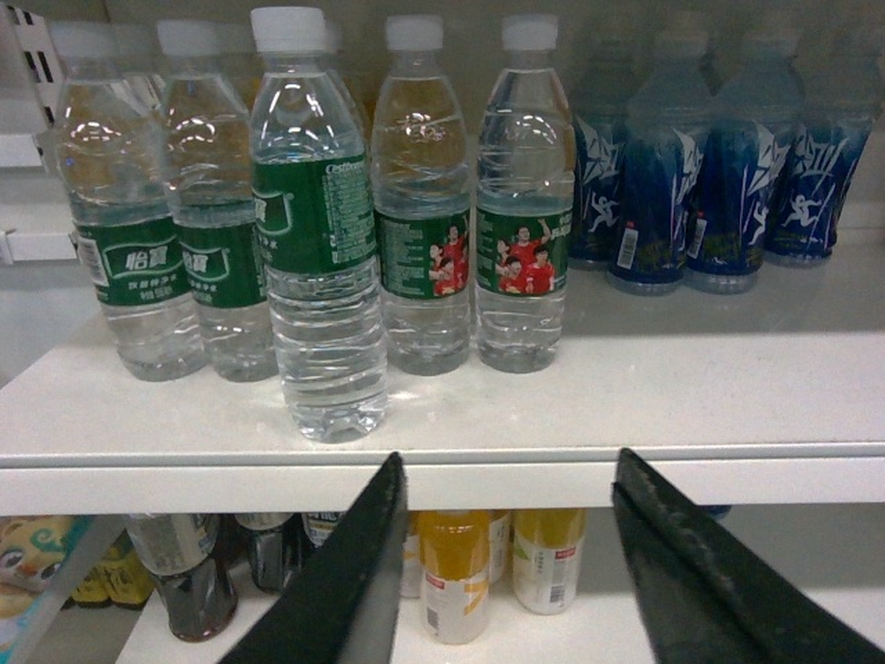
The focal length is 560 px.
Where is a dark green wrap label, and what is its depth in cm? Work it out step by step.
Position in the image: (320, 220)
Endpoints: (310, 161), (319, 274)
Apparent span = sqrt((319 - 310)**2 + (274 - 161)**2) = 113 px
Physical span ~ 5.4 cm
Depth = focal length * physical span / apparent span = 560 * 5.4 / 113 = 26.8 cm
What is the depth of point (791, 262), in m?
0.560
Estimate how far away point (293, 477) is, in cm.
32.0
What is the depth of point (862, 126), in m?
0.491
